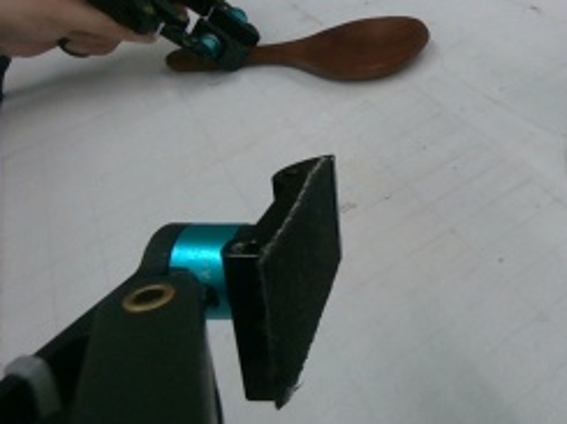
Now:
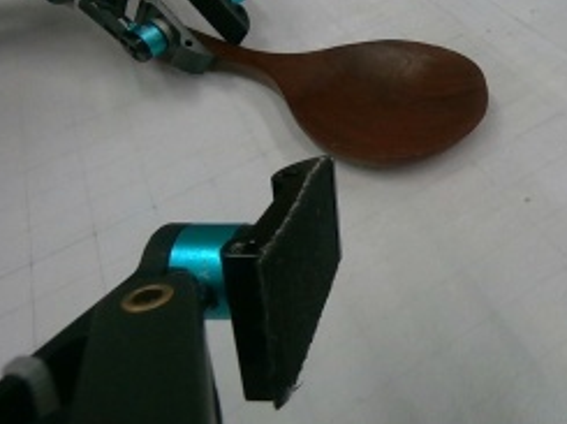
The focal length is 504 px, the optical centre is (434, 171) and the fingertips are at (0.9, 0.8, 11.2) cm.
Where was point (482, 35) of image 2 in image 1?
[457, 114]
